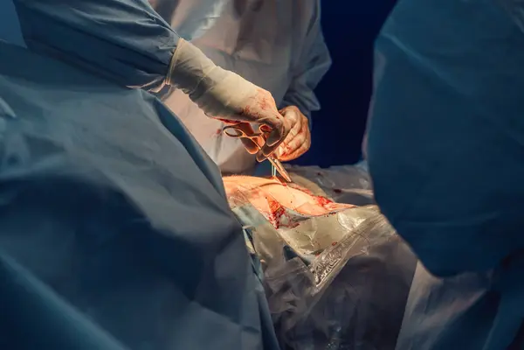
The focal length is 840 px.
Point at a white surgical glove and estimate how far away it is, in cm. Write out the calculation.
Pixel: (226, 95)
Endpoints: (173, 56), (285, 137)
Apparent size = √((285 - 173)² + (137 - 56)²) = 138 px
Actual size ≈ 20.5 cm
Distance = focal length × actual size / apparent size = 840 × 20.5 / 138 = 124.8 cm
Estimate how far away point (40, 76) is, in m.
1.102
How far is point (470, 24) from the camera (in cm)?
89.6
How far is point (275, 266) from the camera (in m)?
1.203
